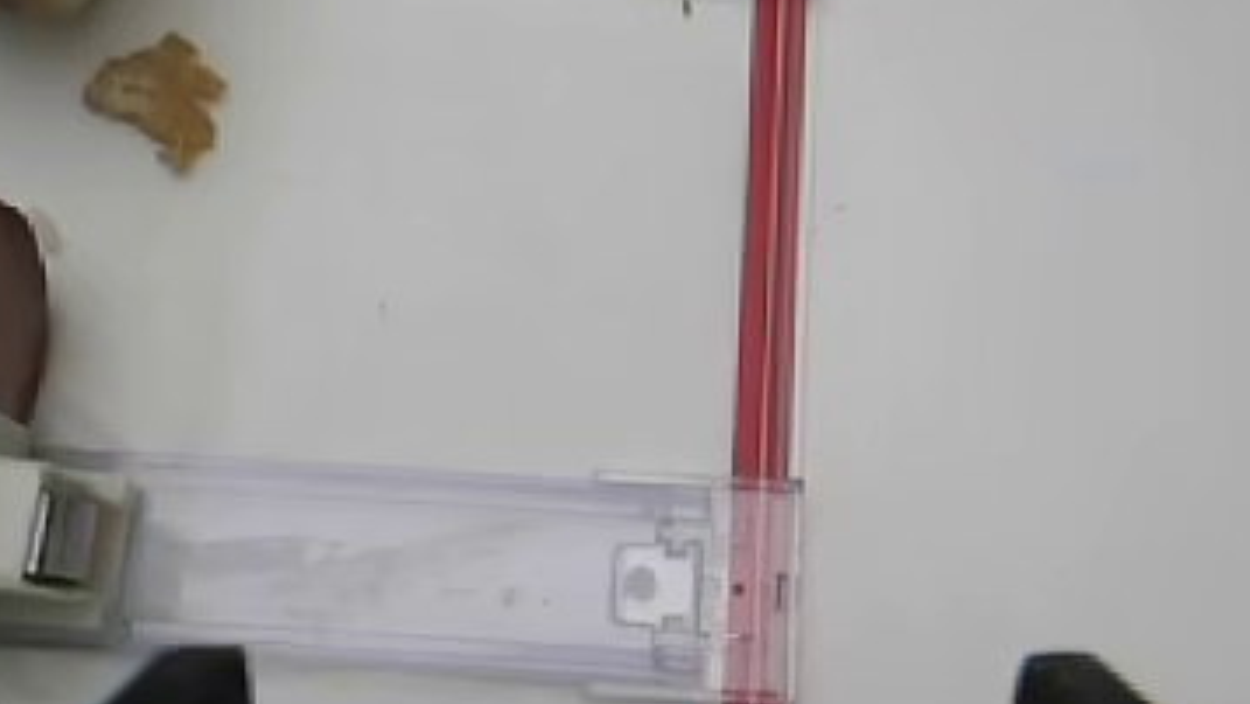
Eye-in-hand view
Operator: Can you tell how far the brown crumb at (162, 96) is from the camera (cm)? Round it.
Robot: 32 cm
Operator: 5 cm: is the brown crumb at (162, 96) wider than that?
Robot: no
